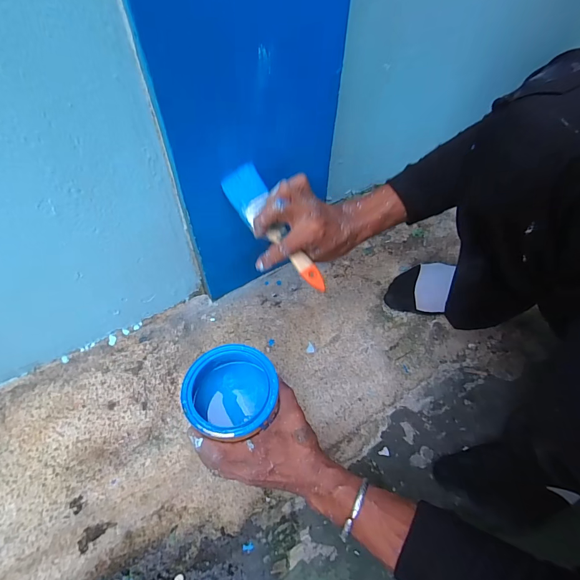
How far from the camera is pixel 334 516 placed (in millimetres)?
374

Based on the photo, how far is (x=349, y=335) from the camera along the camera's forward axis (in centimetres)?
59.0

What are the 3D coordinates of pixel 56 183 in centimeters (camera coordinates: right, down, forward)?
(-24.7, -11.3, 37.0)

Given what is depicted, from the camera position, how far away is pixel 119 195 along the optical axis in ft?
1.353

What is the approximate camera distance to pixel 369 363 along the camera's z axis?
56.5cm

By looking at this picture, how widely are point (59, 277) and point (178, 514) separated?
0.345 meters

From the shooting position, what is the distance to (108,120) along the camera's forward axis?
13.84 inches

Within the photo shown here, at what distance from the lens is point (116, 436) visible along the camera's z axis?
19.46 inches

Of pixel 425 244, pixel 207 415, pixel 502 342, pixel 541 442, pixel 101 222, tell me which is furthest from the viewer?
pixel 425 244

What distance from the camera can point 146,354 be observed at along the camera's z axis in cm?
57.0

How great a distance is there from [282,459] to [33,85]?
1.434 feet

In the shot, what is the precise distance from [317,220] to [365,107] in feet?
1.936

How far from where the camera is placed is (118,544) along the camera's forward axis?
0.431 metres

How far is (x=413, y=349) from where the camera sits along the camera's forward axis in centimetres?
58.8

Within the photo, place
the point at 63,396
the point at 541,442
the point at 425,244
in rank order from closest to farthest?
the point at 541,442 → the point at 63,396 → the point at 425,244

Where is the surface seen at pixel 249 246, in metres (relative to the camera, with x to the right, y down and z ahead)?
(-0.071, -0.076, 0.617)

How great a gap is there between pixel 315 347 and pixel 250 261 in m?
0.189

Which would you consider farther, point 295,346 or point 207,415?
point 295,346

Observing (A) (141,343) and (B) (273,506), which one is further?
(A) (141,343)

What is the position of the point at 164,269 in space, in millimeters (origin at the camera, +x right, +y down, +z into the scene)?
(-193, -31, 536)

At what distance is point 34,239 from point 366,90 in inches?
30.21

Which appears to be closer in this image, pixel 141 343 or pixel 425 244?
pixel 141 343

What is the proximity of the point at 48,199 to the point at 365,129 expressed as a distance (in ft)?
2.475
